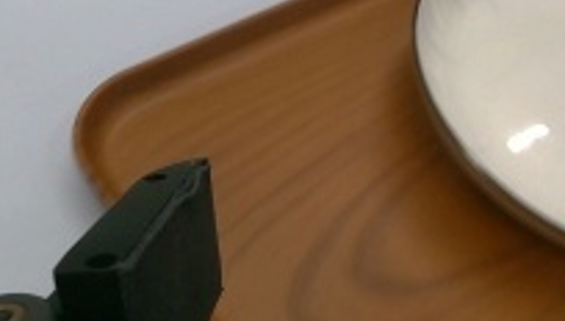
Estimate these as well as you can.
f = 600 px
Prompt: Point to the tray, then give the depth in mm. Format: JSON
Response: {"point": [322, 300], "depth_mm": 199}

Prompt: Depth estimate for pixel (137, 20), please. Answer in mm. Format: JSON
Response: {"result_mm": 276}

